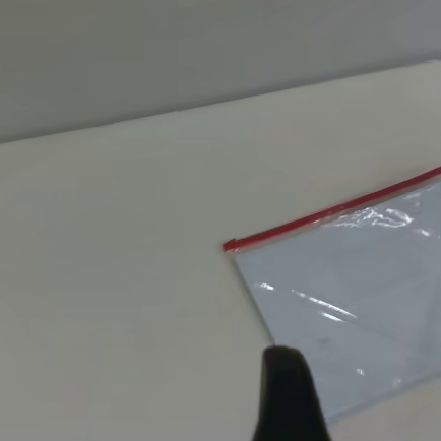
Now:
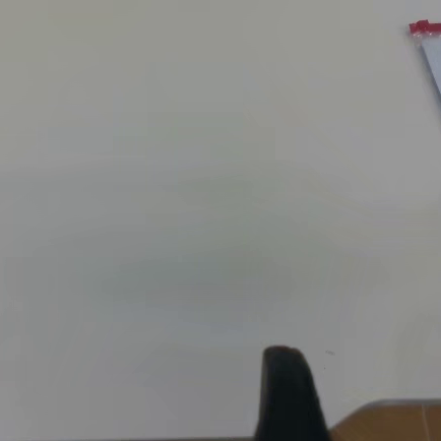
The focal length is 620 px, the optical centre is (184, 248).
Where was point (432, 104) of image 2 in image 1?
[246, 310]
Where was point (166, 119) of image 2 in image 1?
[39, 369]
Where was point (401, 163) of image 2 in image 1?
[233, 368]
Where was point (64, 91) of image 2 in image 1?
out of view
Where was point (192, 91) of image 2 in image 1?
[57, 338]
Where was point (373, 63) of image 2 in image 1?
[197, 282]
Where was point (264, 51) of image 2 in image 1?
[110, 287]
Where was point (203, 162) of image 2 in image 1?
[78, 403]
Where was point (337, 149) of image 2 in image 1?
[183, 367]
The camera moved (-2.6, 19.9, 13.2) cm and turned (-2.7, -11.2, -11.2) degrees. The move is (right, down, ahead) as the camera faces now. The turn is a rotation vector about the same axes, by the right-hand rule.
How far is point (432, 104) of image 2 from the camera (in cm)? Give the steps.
Match in image 1: (246, 310)
Lens distortion: small
Without the rotation = (246, 310) rotated by (2.7, 11.2, 11.2) degrees = (360, 306)
Disparity in y = 306 − 104 = 202 px
Pixels from centre = 306 − 248 = 58 px
Depth = (focal length × move down − pixels from centre × move ahead) / disparity = (620 × 19.9 − 58 × 13.2) / 202 = (12338 − 765.6) / 202 = 11572.4 / 202 = 57.3 cm
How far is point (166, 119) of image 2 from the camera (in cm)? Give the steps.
Match in image 1: (39, 369)
Lens distortion: small
Without the rotation = (39, 369) rotated by (2.7, 11.2, 11.2) degrees = (146, 318)
Disparity in y = 318 − 119 = 199 px
Pixels from centre = 318 − 248 = 70 px
Depth = (focal length × move down − pixels from centre × move ahead) / disparity = (620 × 19.9 − 70 × 13.2) / 199 = (12338 − 924) / 199 = 11414 / 199 = 57.4 cm
